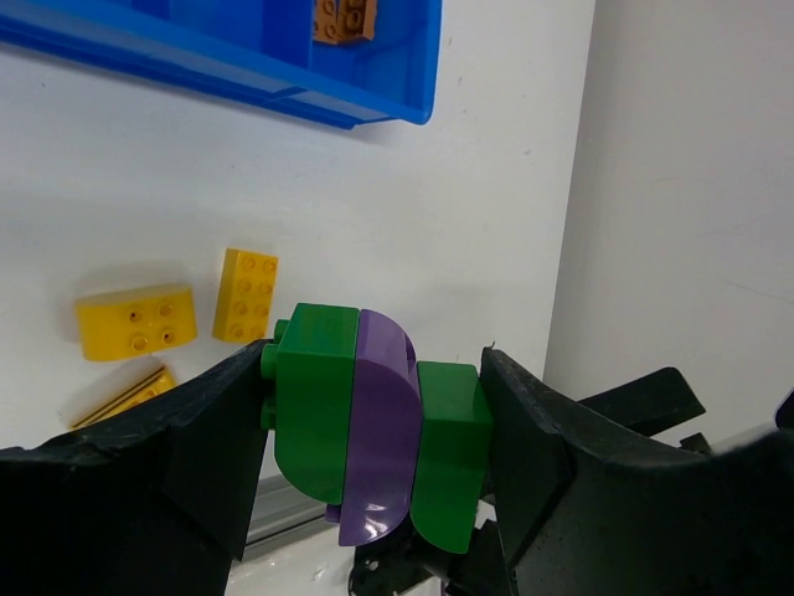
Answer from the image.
how wide the yellow brick at 249,272 is, in metres? about 0.036 m
Okay, and how long is the yellow brick at 249,272, in metres? about 0.061 m
Judging from the image, how far is the yellow brick at 249,272 from the green end brick at 455,427, in metres? about 0.244 m
